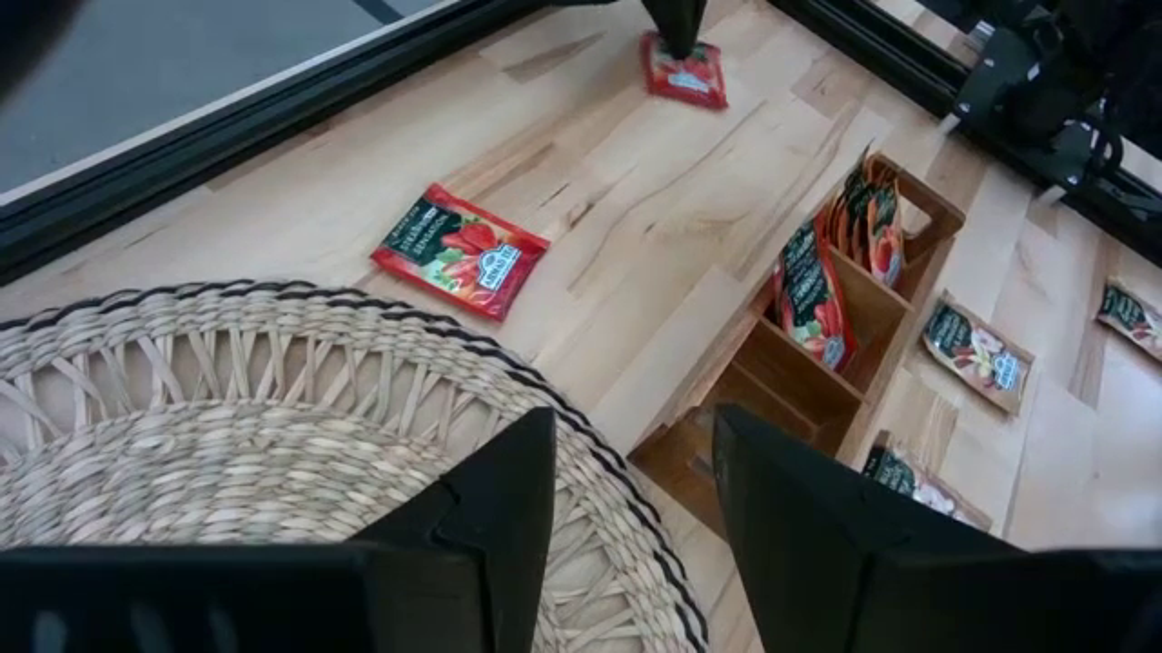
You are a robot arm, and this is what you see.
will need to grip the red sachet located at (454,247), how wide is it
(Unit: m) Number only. 0.073
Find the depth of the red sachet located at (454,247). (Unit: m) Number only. 0.314
